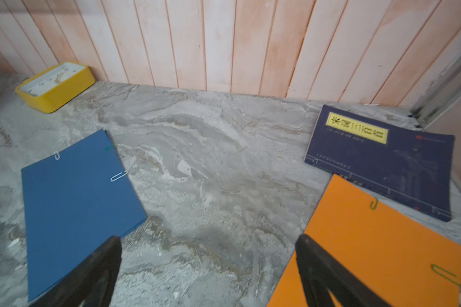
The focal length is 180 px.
How far should the fingers shift up or down, in the wrist frame, to be in line with the orange sheet at (388,250)?
A: down by 127 mm B: up by 127 mm
A
What left-right shift would put the TCP in line with the orange sheet at (388,250)?
A: right by 224 mm B: left by 224 mm
A
What side-to-side motion aligns the claw with the blue sheet at (80,208)?
A: left by 206 mm B: right by 206 mm
A
Estimate how far from the lens the orange sheet at (388,250) is.
A: 125 mm B: 228 mm
B
Find the depth of the blue sheet at (80,208).
A: 286 mm B: 151 mm
A
